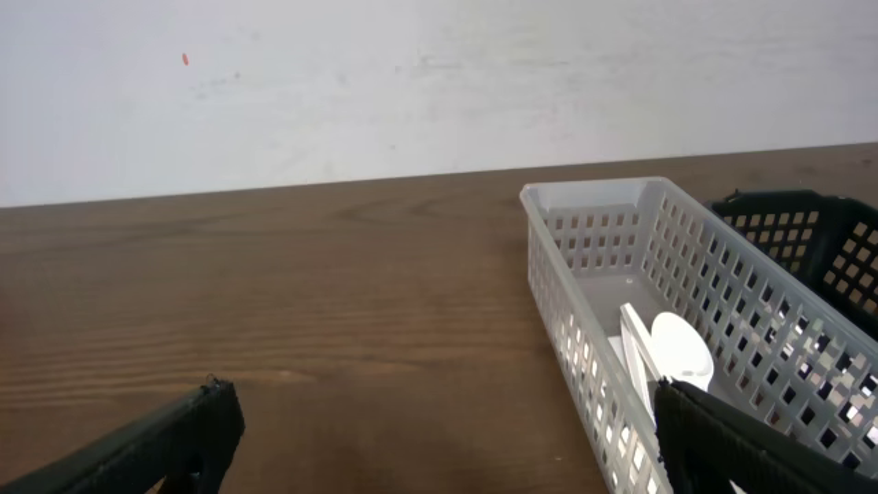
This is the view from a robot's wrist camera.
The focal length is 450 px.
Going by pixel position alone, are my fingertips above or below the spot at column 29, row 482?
Above.
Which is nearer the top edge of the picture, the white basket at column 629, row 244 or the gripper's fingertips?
The white basket at column 629, row 244.
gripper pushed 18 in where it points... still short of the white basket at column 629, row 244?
No.
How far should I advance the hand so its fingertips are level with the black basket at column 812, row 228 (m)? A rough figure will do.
Roughly 0.25 m.
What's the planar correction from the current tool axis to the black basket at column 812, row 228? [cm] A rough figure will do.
Right 30 cm, down 7 cm.
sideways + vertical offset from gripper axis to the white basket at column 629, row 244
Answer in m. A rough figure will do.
Right 0.17 m, down 0.10 m.
